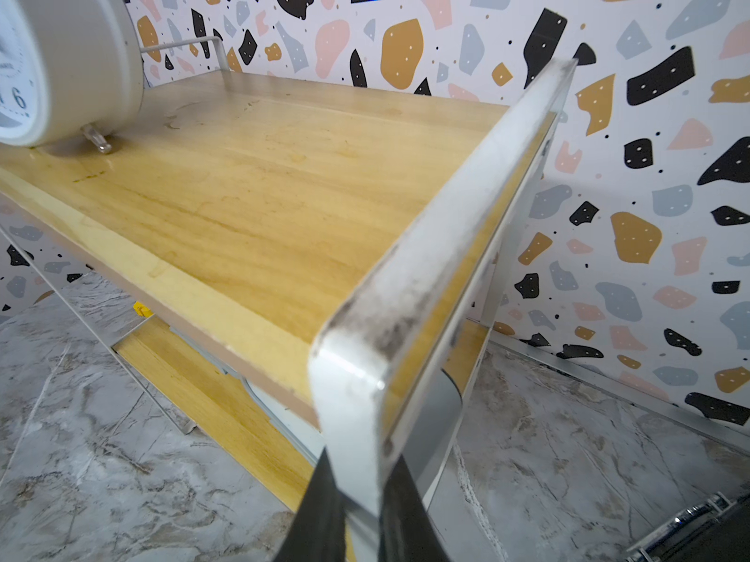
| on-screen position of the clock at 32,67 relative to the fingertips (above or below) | Above |
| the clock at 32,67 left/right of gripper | Left |
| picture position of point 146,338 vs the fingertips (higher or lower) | Higher |
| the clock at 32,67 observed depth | 12.4 cm |
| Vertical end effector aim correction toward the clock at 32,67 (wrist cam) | Up |
